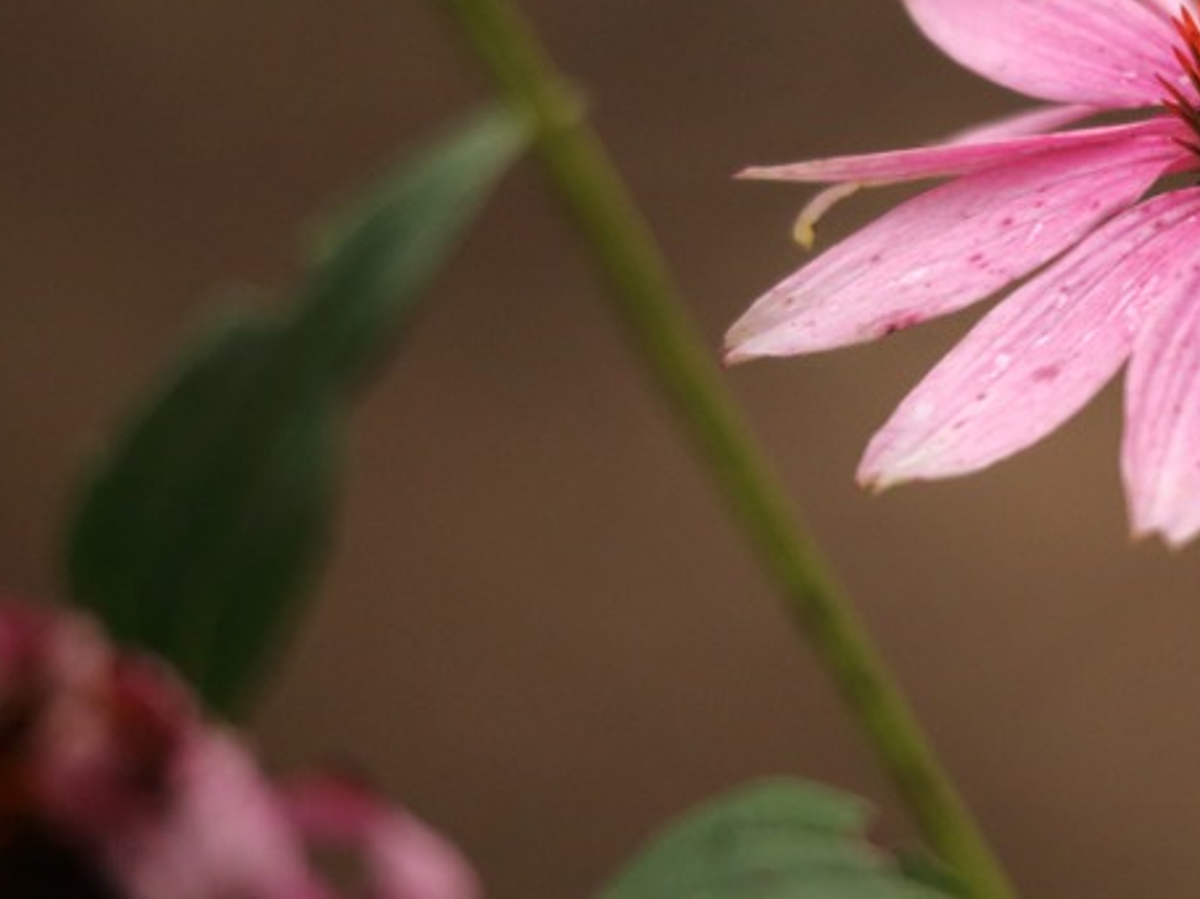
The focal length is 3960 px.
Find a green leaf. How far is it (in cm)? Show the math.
Position in the image: (265, 433)
Opposite edges: (133, 641), (486, 114)
Span in the image = sqrt((486 - 133)^2 + (641 - 114)^2) = 634 px
Actual span ≈ 5.0 cm
Depth = focal length * actual span / span in the image = 3960 * 5.0 / 634 = 31.2 cm
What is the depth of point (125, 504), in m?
0.312
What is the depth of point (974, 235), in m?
0.274
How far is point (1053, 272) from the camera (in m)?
0.273
